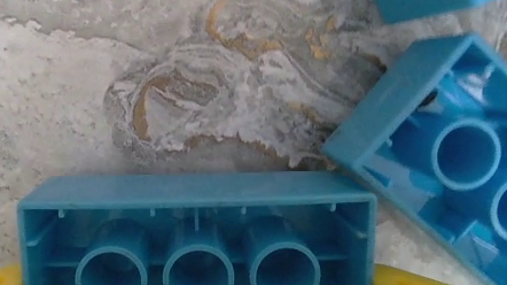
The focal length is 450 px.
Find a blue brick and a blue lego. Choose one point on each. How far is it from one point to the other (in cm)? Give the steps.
Blue brick: at (451, 132), depth: about 8.7 cm
Blue lego: at (145, 269), depth: about 8.1 cm
Offset in the image plane: about 6.4 cm
Depth offset = 8.7 - 8.1 = 0.6 cm
Straight-line distance = sqrt(offset in the image plane^2 + depth offset^2) = sqrt(6.4^2 + 0.6^2) = 6.4 cm
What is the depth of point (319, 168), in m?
0.104
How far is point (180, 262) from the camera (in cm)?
8.9
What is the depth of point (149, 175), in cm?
10.2
